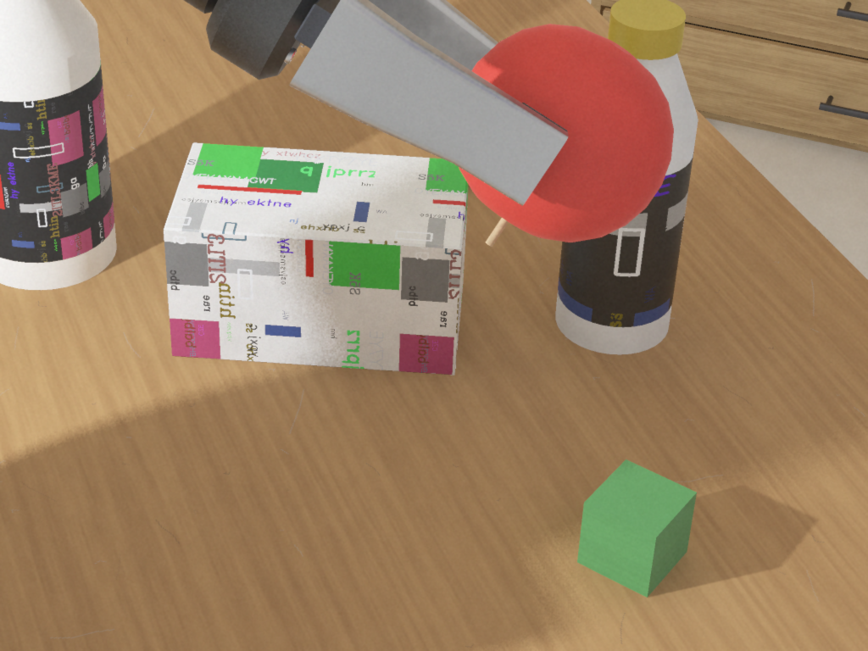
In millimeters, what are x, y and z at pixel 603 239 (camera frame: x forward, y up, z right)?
(748, 36, 72)

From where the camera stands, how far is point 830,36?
8.204 feet

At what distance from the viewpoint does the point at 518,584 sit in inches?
26.22

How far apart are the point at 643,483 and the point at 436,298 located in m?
0.13

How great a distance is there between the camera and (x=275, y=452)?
721 mm

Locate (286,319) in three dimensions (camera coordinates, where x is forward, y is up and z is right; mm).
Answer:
(753, 2, -62)

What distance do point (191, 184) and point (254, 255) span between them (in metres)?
0.05

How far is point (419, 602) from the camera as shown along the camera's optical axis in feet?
2.15

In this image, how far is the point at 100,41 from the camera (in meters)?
1.00

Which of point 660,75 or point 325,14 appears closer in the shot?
point 325,14

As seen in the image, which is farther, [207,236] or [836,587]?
[207,236]

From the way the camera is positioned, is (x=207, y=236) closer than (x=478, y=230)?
Yes

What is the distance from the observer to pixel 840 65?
2519 mm

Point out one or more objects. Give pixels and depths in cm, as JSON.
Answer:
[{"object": "cube", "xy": [636, 527], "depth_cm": 64.8}]

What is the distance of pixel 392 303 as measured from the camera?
744mm

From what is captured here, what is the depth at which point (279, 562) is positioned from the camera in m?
0.67

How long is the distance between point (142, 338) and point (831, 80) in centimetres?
192.3

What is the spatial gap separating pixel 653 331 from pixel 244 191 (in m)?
0.19
